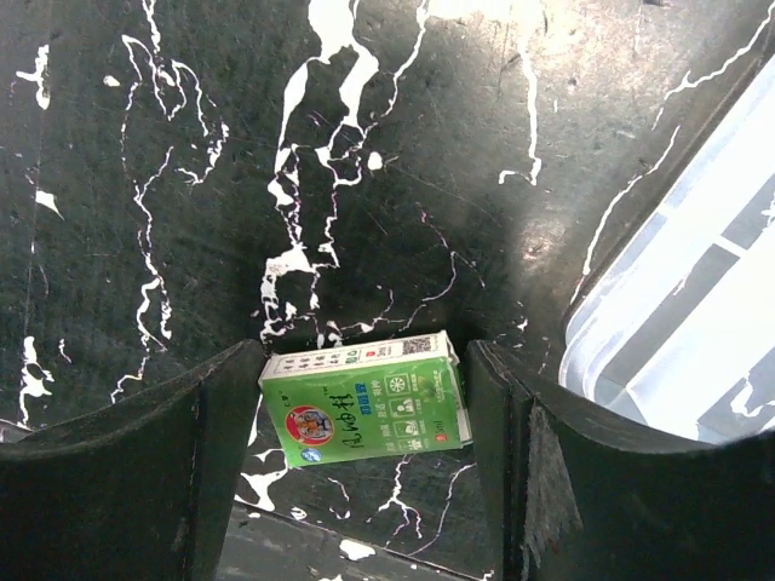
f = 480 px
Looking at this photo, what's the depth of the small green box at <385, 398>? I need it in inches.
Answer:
About 5.4 inches.
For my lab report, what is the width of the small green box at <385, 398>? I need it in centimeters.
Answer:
Best guess: 3.5 centimeters.
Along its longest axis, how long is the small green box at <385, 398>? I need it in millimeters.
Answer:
It's about 58 millimeters long.
